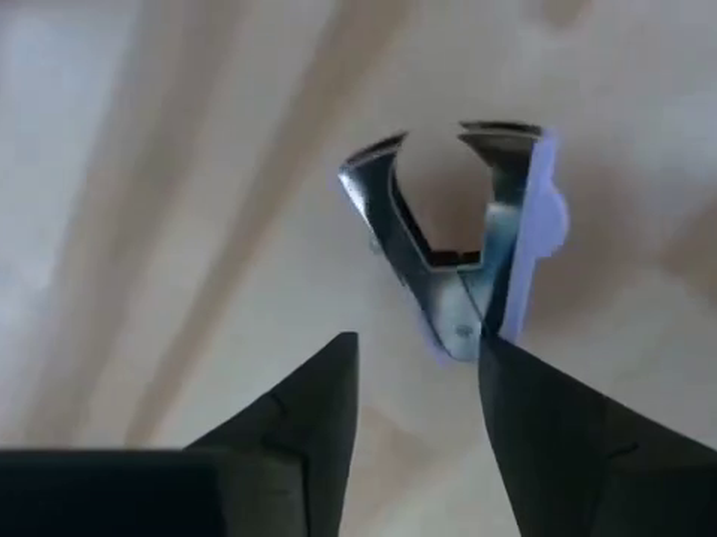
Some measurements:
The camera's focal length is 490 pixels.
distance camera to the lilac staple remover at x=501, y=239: 4 inches.
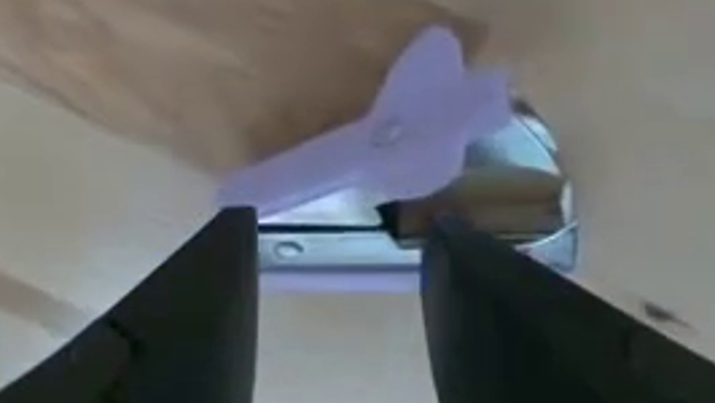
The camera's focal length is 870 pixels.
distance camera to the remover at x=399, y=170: 5 inches.
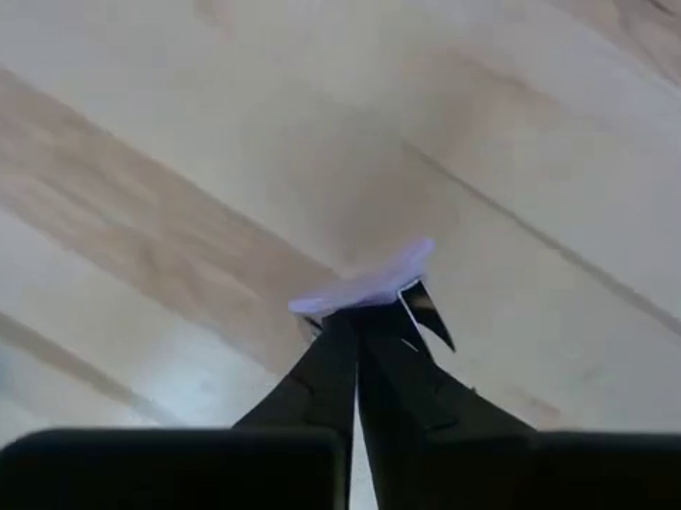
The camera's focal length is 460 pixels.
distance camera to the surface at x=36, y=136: 5 inches.
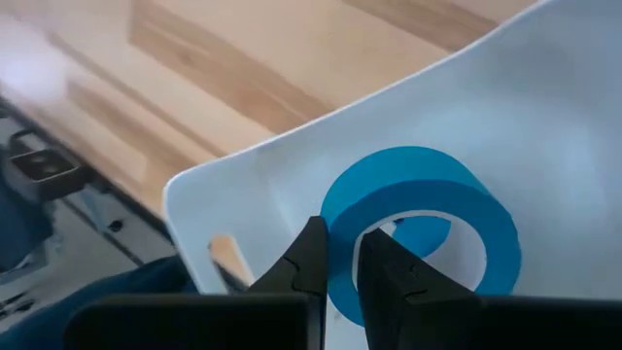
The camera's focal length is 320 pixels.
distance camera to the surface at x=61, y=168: 12 inches.
